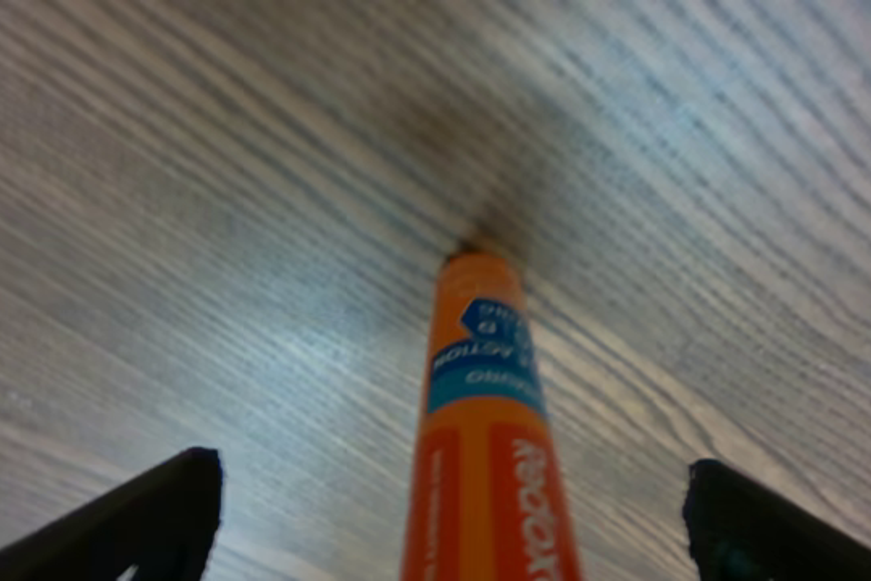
**Question:** Compute the lateral displacement of the orange redoxon tube at pixel (487, 518) from the center of the fingertips.
**Answer:** 0.006 m to the right

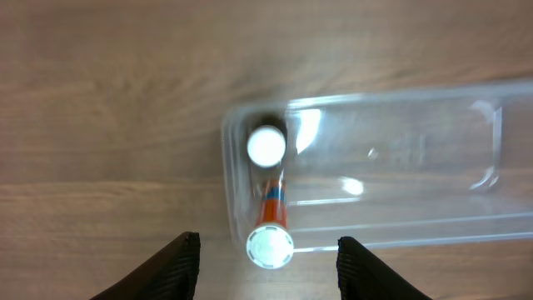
**Question:** Compute the lateral displacement of the container at pixel (405, 177) from the center of the fingertips.
**Answer:** 0.170 m to the right

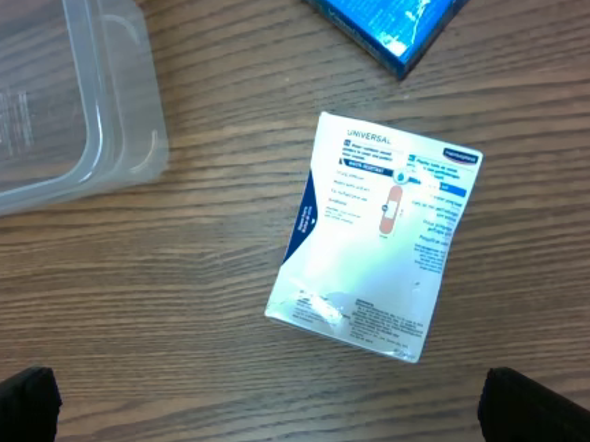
**Question:** Compute the lateral displacement of the blue box at pixel (393, 17) from the center of the fingertips.
**Answer:** 0.063 m to the right

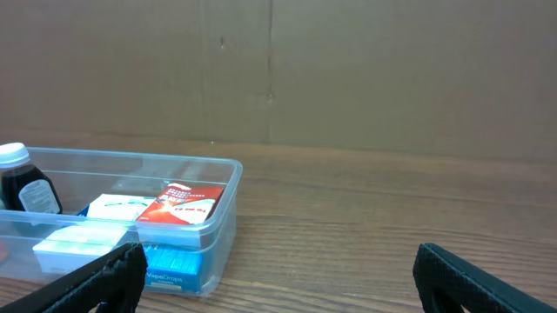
**Question:** Compute the lateral displacement of the container at pixel (88, 173) from the center of the fingertips.
**Answer:** 0.257 m to the left

